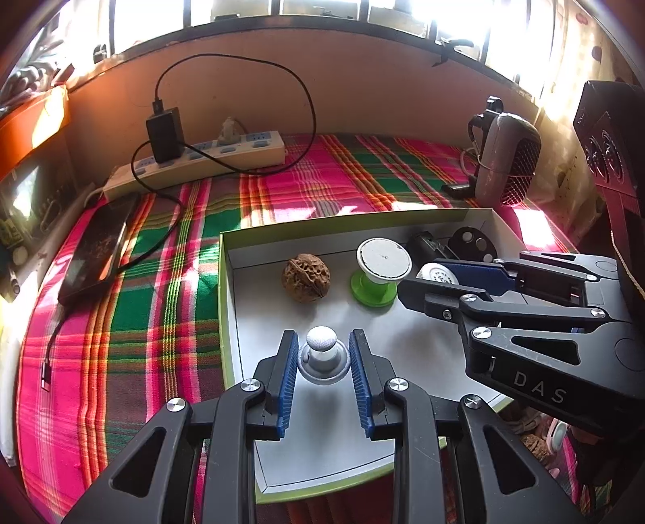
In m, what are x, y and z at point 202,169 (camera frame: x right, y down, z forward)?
(-0.144, -0.125, 0.255)

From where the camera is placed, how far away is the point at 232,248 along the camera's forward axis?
0.155 metres

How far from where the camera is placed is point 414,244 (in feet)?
0.579

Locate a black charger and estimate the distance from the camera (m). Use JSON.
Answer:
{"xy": [165, 136], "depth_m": 0.225}

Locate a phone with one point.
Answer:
(97, 250)

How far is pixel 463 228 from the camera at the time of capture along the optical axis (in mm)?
187

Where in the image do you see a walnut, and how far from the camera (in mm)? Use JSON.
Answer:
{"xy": [306, 277], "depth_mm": 142}

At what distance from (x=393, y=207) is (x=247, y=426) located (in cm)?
22.5

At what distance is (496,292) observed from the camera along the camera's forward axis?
119 millimetres

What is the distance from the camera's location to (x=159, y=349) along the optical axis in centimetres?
12.7

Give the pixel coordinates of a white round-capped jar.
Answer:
[437,274]

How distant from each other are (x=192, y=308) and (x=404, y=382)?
13.6cm

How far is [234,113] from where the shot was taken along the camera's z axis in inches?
12.49

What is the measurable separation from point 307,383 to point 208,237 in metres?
0.144

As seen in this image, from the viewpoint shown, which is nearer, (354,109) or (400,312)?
(400,312)

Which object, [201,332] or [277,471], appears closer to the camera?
[277,471]

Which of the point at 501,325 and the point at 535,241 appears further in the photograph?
the point at 535,241

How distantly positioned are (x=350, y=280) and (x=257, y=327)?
7.0cm

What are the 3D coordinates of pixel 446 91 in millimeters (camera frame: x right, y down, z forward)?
(238, -352, 338)

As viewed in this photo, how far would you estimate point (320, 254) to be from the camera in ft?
0.597

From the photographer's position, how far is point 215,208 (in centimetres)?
22.2
